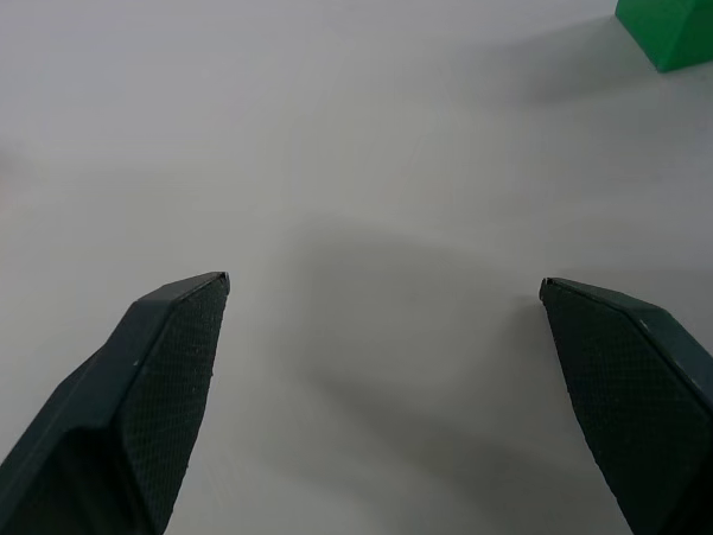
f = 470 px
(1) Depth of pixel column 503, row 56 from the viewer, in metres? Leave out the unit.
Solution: 0.150
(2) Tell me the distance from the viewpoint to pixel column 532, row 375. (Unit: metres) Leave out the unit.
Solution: 0.093
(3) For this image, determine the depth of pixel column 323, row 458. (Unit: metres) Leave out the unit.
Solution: 0.094
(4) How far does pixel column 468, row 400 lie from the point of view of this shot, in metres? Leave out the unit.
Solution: 0.096
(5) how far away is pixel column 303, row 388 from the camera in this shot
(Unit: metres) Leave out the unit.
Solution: 0.103
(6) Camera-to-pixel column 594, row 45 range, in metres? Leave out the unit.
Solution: 0.144
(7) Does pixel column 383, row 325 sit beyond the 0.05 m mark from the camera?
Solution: yes
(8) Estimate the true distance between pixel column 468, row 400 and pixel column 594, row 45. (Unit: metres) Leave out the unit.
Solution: 0.119
